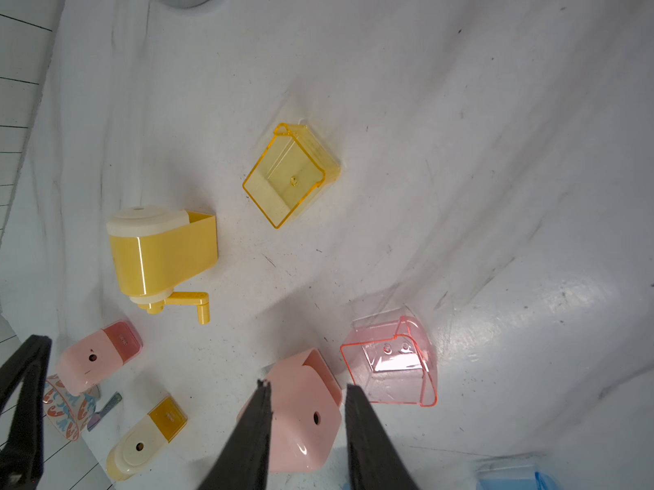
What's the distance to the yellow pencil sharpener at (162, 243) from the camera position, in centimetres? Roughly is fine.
22 centimetres.
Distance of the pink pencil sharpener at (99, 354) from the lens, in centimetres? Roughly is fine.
35 centimetres.
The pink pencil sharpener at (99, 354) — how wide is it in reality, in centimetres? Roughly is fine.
6 centimetres.
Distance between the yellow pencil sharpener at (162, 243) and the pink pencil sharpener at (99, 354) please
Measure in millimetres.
237 millimetres.
